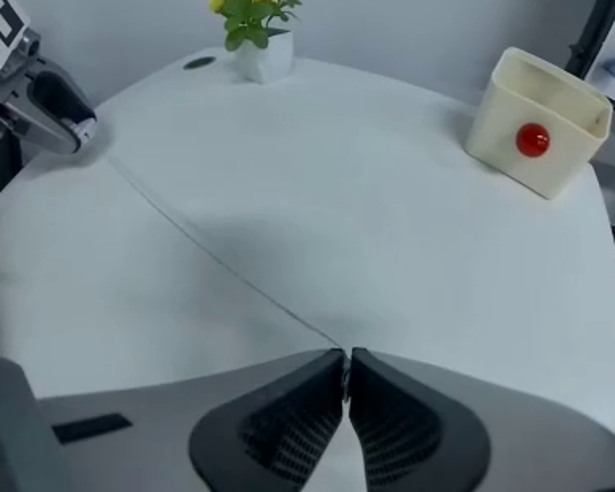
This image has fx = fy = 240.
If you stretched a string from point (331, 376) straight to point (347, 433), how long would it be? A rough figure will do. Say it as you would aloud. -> Two inches
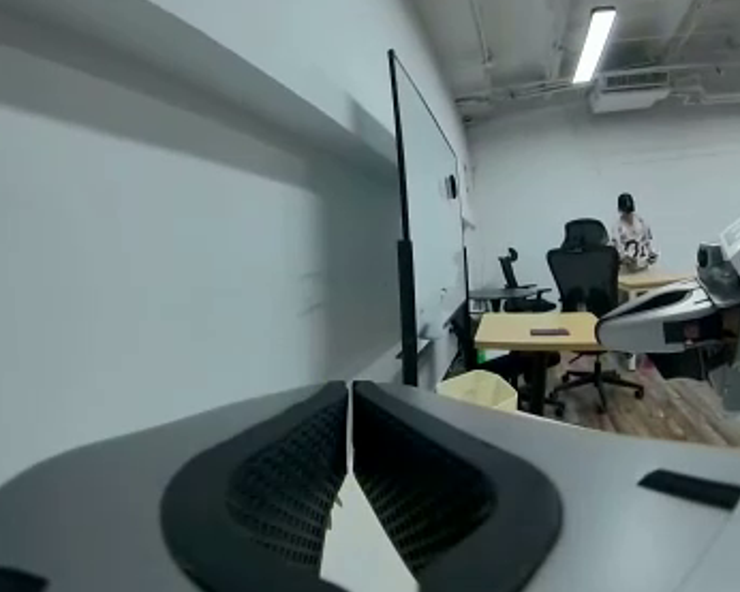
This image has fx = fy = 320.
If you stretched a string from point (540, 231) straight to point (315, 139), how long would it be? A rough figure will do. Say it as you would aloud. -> One hundred sixty-four inches
